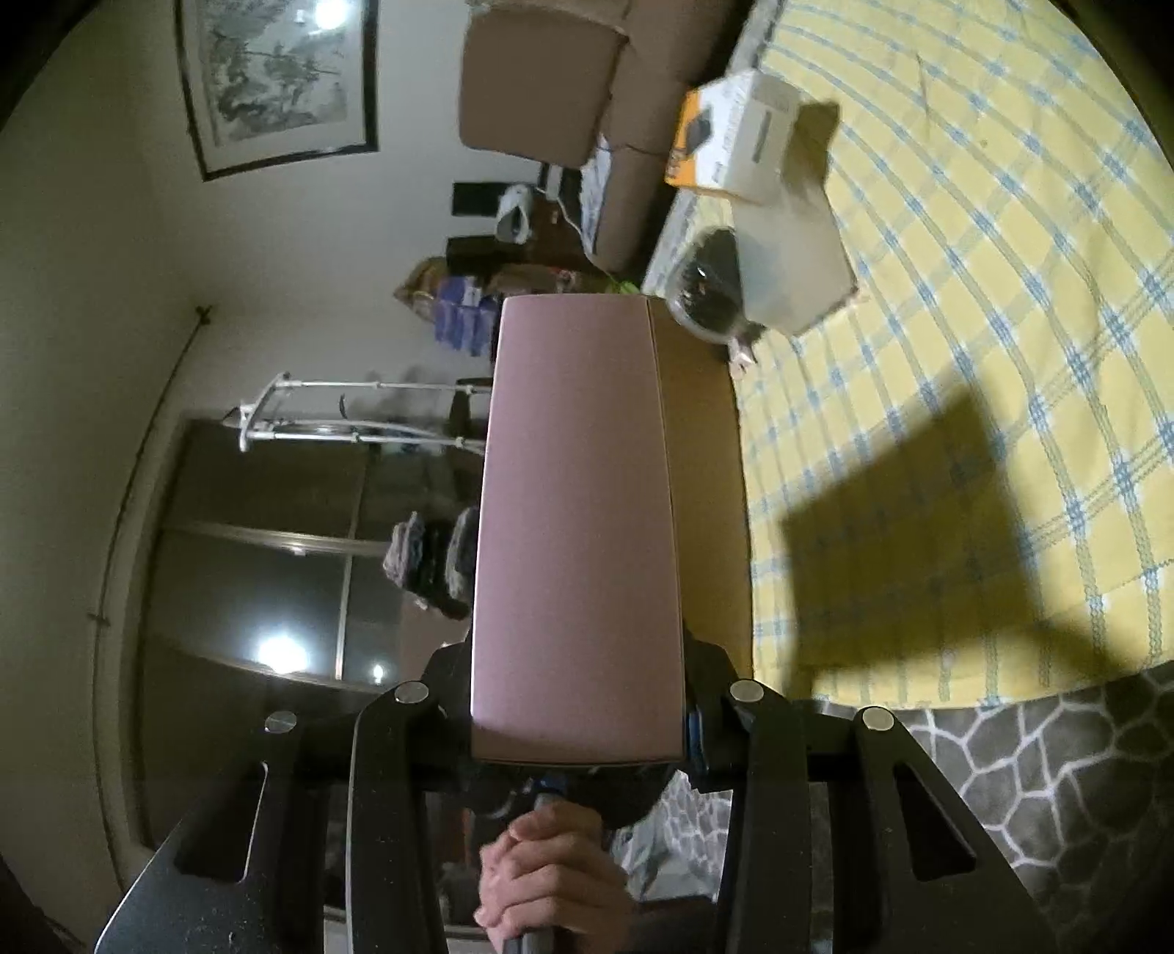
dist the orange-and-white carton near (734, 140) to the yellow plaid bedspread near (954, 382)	8 in
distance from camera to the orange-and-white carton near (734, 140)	9 in
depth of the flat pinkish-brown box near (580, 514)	4 in
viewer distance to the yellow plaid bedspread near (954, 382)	6 in
